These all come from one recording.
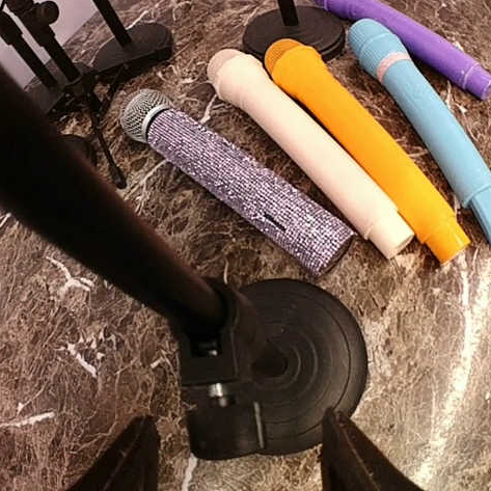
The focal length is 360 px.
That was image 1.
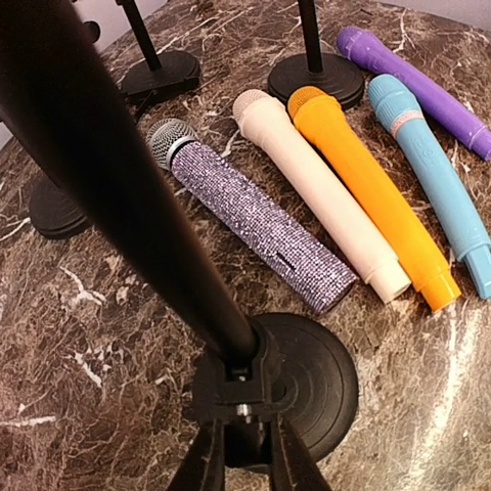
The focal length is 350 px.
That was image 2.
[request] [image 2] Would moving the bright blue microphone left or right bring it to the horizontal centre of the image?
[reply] left
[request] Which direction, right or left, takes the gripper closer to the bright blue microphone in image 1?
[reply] right
